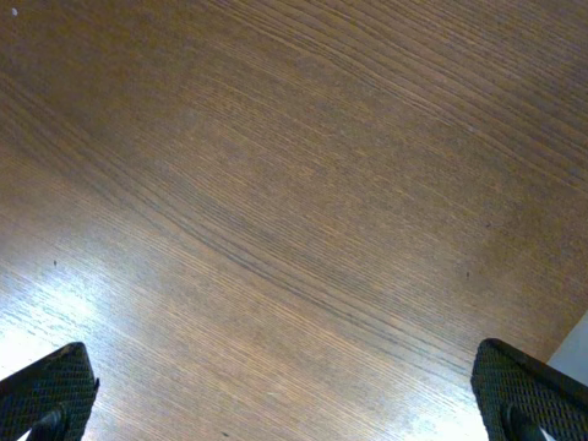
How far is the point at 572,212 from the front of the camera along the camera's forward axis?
0.909 ft

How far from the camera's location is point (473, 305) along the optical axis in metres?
0.297

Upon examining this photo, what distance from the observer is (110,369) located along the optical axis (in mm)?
348

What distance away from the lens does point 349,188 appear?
295 millimetres

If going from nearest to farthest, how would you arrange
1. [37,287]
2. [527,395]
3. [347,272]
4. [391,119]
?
[527,395] → [391,119] → [347,272] → [37,287]

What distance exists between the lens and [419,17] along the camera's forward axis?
0.271 metres

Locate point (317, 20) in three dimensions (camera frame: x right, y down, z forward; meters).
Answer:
(0.017, -0.141, 0.279)

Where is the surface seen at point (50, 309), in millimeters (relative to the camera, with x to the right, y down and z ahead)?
(-216, 79, 347)

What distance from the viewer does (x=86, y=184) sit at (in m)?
0.323

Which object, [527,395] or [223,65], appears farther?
[223,65]

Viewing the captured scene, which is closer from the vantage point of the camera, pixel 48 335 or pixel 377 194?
pixel 377 194

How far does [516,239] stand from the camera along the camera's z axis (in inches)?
11.22

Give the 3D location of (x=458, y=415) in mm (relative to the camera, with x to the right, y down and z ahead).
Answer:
(130, 154, 312)

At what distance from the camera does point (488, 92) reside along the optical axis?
272 mm

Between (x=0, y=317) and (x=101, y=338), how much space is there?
100mm

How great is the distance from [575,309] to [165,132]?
13.02 inches

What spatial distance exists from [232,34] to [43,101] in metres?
0.164

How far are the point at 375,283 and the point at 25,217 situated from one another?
299 mm

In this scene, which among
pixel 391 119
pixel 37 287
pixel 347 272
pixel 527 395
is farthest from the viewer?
pixel 37 287

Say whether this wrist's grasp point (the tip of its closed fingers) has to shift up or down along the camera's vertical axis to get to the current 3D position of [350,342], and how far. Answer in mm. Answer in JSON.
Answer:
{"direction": "down", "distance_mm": 62}

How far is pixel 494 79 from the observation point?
0.270m

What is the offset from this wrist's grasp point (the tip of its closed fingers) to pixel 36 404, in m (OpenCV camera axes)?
(-0.046, 0.001, -0.022)

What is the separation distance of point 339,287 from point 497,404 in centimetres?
22.2

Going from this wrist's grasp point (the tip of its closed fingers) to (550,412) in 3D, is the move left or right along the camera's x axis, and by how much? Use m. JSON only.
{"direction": "right", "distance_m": 0.048}

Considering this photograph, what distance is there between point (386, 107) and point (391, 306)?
148mm

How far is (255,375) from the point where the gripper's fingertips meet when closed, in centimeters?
25.5
